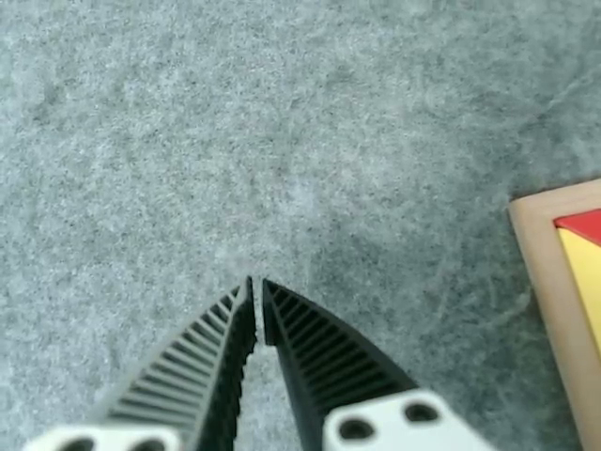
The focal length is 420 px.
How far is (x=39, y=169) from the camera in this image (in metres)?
0.190

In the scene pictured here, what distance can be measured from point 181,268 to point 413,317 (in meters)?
0.091

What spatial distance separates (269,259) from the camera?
0.161m

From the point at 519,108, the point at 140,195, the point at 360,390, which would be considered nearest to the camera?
the point at 360,390

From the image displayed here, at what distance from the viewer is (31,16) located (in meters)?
0.203

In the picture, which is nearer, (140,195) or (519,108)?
(519,108)

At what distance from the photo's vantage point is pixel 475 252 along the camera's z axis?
0.145 meters

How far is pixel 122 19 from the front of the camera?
0.626 ft

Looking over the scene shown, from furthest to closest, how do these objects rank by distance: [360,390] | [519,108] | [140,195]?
[140,195] > [519,108] > [360,390]

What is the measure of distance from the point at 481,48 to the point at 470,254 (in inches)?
2.95

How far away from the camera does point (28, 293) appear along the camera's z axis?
182 millimetres

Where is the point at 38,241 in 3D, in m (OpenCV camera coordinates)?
(-0.115, 0.003, 0.185)

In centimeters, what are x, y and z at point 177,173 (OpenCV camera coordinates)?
(-5.1, -2.5, 17.5)

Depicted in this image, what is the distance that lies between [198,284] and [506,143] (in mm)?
124

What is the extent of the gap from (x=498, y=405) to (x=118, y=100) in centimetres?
19.0

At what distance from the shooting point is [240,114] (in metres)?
0.172

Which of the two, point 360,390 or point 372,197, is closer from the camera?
point 360,390

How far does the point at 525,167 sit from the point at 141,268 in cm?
14.9

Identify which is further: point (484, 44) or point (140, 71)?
point (140, 71)

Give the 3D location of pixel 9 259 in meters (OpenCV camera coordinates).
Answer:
(-0.128, 0.012, 0.186)

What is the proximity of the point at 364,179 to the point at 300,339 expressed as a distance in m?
0.077

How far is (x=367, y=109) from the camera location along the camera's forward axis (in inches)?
6.33

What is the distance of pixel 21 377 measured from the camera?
0.177 metres
